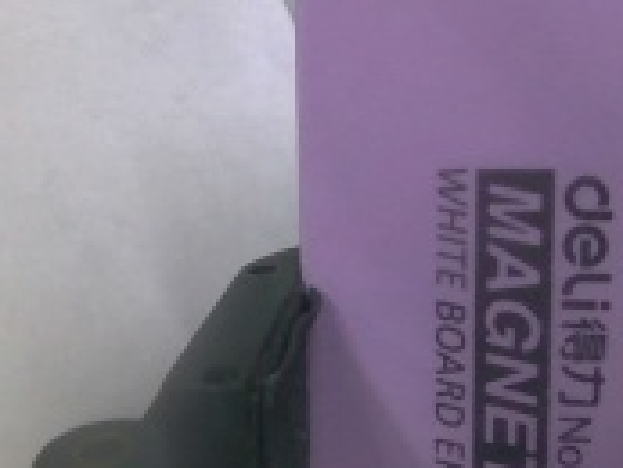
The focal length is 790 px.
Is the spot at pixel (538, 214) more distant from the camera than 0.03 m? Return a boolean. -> true
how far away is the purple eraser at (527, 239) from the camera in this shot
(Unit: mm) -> about 81 mm
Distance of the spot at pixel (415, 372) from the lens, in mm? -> about 86 mm
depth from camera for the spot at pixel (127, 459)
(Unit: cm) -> about 6.9 cm
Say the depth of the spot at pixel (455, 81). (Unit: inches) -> about 3.2 in
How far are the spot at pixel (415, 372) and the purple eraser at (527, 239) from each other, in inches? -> about 0.8 in
